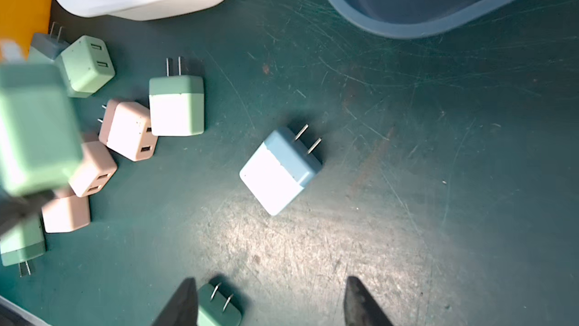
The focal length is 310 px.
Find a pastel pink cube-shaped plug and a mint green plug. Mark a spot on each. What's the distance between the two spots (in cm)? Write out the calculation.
Pastel pink cube-shaped plug: pixel (125, 133), depth ~ 27.0 cm
Mint green plug: pixel (86, 66), depth ~ 28.9 cm
Gap in the image plane ~ 7.4 cm
Depth gap = 28.9 - 27.0 = 1.9 cm
Total distance = sqrt(gap in the image plane**2 + depth gap**2) = sqrt(7.4**2 + 1.9**2) = 7.6 cm
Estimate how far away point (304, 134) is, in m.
0.233
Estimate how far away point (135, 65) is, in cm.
29.7
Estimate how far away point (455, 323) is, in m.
0.197
